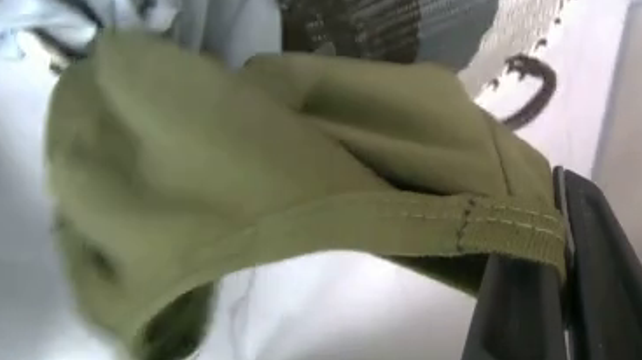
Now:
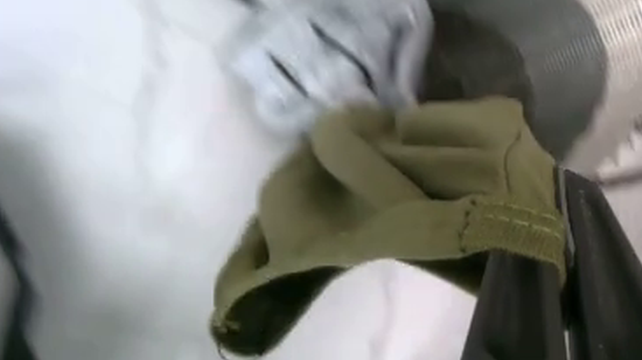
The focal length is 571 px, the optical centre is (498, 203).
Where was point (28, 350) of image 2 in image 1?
out of view
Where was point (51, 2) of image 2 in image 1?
out of view
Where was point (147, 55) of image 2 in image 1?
out of view
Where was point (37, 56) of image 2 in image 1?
out of view
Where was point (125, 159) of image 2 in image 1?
out of view
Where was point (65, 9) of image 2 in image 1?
out of view
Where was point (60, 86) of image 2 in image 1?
out of view
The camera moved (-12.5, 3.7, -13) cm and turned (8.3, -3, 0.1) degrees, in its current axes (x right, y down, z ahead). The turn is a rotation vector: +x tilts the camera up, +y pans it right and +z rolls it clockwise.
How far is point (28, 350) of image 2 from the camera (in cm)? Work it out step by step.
Same point in image 1: out of view, so can't triangulate
Depth ≈ 49.6 cm
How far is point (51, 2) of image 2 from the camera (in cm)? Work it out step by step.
Same point in image 1: out of view, so can't triangulate
Depth ≈ 73.2 cm
